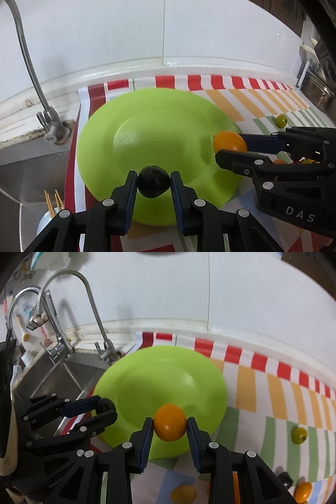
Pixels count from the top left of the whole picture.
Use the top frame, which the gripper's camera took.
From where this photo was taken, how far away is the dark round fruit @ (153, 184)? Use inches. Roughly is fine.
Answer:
Roughly 4 in from the viewpoint.
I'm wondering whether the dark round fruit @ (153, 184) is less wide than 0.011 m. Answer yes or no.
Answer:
no
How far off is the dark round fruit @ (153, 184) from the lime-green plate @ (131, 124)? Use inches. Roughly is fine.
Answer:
I'd say 5 in.
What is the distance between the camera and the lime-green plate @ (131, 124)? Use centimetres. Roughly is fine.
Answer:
Roughly 21 cm.
